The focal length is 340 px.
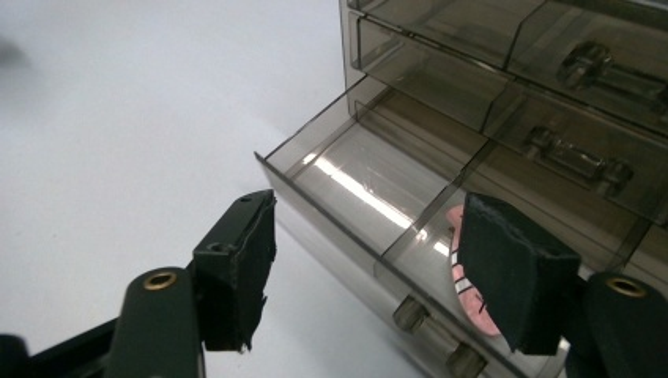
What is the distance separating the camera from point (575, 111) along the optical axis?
113mm

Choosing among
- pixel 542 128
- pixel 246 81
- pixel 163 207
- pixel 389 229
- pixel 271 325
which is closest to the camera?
pixel 542 128

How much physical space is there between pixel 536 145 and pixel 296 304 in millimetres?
117

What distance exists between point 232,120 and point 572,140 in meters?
0.185

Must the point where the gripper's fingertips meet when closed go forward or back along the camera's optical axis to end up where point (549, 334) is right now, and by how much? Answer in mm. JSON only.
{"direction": "back", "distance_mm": 44}

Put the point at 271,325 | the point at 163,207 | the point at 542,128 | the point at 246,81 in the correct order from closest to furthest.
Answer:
the point at 542,128
the point at 271,325
the point at 163,207
the point at 246,81

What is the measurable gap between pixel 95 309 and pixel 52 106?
0.178m

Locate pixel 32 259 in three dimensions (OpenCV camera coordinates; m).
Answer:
(-0.161, 0.037, 0.182)

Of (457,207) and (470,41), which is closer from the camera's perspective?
(470,41)

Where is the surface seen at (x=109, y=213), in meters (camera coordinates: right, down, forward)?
(-0.127, 0.013, 0.193)

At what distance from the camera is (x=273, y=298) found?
0.157 meters

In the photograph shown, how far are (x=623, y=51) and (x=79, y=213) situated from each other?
0.831 ft

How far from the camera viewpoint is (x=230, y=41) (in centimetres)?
27.3

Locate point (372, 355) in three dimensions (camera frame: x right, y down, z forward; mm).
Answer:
(16, 68, 140)

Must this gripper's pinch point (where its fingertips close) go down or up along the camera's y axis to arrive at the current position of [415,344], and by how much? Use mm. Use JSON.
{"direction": "down", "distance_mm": 55}

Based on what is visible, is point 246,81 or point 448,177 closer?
point 448,177

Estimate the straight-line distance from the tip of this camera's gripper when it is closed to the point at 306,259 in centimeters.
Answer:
6.3

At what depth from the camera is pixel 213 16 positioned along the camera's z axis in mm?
298

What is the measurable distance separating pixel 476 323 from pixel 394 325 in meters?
0.033

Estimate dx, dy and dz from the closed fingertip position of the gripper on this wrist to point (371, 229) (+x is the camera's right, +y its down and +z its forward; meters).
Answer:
(0.010, 0.011, 0.059)

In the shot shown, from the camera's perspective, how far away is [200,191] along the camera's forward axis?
0.194 m

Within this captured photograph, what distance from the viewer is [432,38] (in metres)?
0.137

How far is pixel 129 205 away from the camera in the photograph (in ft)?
0.639

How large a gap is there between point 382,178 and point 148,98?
7.10 inches

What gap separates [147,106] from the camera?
0.241 m

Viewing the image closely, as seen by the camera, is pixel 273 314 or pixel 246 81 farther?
pixel 246 81

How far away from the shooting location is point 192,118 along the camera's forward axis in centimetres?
22.9
